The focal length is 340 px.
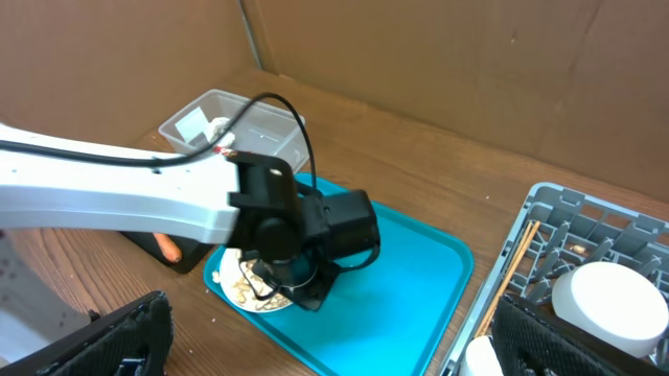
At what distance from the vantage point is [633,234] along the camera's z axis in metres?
0.492

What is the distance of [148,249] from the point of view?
0.681 m

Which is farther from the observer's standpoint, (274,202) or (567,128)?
(567,128)

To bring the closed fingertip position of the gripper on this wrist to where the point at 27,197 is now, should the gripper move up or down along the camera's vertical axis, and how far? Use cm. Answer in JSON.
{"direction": "up", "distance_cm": 2.8}

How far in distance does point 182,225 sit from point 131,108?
808 mm

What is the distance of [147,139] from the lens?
0.945 metres

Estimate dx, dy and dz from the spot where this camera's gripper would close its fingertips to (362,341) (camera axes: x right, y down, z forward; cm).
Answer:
(4.7, 20.1, 42.0)

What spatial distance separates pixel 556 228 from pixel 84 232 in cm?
94.1

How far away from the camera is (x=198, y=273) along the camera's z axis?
24.99 inches

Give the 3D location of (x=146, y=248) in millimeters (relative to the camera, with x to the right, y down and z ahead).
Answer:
(-373, 125, 682)

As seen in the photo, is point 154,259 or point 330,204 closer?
point 330,204

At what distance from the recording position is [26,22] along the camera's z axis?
0.678m

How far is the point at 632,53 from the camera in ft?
1.599

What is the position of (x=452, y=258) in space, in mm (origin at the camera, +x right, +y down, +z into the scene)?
(207, 124, 580)

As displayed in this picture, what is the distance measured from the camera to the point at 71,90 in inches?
30.83

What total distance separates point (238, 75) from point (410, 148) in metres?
0.648

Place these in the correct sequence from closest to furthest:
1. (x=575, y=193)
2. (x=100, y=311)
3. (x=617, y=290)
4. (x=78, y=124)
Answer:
1. (x=617, y=290)
2. (x=575, y=193)
3. (x=100, y=311)
4. (x=78, y=124)

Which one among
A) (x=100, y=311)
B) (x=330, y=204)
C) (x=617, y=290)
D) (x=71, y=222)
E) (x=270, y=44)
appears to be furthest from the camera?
(x=270, y=44)

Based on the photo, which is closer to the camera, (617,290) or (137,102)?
(617,290)

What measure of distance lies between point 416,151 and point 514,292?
13.99 inches

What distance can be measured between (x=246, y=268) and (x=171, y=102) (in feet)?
2.057

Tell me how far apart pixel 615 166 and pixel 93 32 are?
1118 mm

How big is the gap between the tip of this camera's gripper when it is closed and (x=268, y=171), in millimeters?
216

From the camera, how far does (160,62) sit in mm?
915

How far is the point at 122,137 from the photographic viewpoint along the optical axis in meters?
0.918

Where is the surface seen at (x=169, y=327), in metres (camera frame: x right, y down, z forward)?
(-0.046, 0.040, 0.096)

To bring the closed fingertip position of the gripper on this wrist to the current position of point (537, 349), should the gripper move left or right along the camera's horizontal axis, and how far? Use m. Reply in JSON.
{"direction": "right", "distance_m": 0.047}
